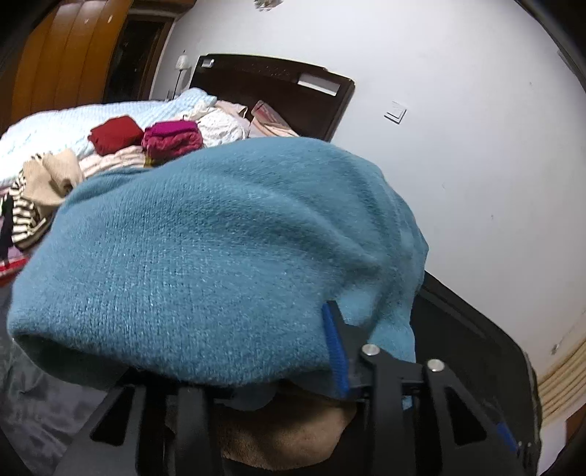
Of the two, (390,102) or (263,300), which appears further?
(390,102)

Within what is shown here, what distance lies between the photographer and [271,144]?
0.13 metres

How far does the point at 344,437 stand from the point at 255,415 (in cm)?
9.6

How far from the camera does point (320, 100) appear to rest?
1.00 metres

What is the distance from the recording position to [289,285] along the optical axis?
0.10 m

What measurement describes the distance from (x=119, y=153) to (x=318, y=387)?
41.56 inches

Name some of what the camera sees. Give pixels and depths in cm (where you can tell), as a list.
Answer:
- brown fleece garment (286, 432): 11.7 cm
- dark headboard (271, 95): 117.2 cm
- bed (55, 125)
- bulky blue knitted sweater (205, 249): 8.4 cm

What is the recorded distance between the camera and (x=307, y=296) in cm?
10.3

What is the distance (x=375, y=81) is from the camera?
32.23 inches

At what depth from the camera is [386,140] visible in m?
0.91

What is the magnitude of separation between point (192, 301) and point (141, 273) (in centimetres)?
2.0

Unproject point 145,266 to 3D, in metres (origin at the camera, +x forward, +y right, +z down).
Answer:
(0.067, -0.049, 0.005)

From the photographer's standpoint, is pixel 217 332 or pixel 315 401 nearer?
pixel 217 332

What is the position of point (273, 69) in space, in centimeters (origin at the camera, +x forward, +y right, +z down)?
(110.4, -9.9, -116.5)

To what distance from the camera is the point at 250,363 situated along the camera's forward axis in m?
0.07

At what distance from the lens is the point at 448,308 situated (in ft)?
1.26

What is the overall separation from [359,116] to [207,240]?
1153 mm
